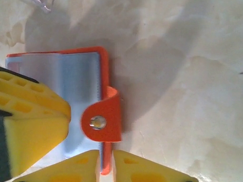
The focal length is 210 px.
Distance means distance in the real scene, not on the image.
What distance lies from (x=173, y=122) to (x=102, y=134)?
0.05m

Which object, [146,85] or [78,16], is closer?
[146,85]

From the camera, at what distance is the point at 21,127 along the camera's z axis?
0.10 m

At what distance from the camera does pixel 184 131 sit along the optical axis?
0.14 m

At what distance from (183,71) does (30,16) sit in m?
0.18

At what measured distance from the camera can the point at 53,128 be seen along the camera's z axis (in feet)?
0.38

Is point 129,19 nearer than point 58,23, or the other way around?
point 129,19

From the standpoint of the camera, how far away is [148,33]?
0.14 metres

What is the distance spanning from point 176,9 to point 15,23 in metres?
0.20

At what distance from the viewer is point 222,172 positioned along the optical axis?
127 mm

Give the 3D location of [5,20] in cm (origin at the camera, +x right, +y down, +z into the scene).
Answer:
(-14.8, -9.1, 25.0)

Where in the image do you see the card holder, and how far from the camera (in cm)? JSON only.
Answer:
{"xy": [71, 85], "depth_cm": 17.1}

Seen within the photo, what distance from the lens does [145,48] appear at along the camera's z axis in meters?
0.15

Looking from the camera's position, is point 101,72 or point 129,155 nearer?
point 129,155

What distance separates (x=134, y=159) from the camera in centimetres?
8.2

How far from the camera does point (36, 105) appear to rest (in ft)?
0.39

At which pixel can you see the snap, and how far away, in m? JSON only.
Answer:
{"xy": [97, 121], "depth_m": 0.137}

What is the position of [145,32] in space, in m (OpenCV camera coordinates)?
(0.017, -0.041, 0.146)

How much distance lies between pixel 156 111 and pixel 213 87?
0.131 feet
